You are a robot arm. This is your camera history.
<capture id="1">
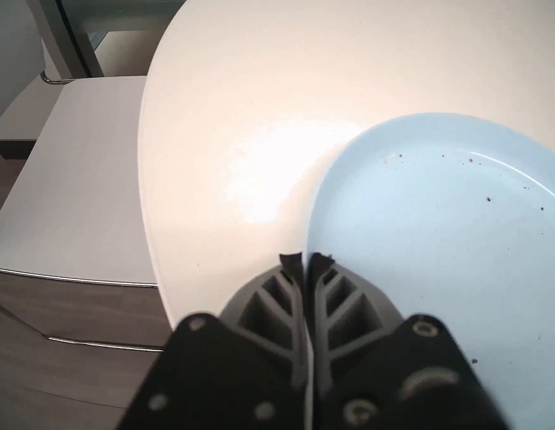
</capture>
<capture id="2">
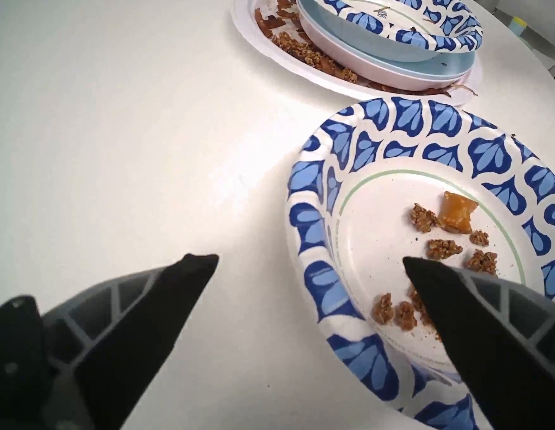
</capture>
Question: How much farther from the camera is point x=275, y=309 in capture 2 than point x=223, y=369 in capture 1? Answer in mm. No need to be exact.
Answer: 81 millimetres

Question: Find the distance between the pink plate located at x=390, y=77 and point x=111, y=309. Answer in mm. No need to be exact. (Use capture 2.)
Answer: 236 millimetres

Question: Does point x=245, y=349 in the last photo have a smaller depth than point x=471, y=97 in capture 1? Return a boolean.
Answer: True

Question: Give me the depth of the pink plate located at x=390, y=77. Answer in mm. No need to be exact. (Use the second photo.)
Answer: 224 millimetres

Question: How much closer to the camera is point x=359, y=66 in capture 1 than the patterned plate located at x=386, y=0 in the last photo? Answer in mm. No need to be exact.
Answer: 90 millimetres

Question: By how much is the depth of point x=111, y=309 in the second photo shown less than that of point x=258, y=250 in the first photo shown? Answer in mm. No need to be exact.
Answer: 61 millimetres

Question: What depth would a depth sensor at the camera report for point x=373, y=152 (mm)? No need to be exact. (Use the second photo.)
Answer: 185 millimetres

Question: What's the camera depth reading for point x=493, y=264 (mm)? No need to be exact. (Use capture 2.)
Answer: 165 millimetres

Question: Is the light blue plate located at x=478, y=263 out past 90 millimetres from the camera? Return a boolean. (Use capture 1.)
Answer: True

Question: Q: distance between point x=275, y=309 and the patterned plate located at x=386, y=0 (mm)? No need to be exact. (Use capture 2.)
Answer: 343 millimetres

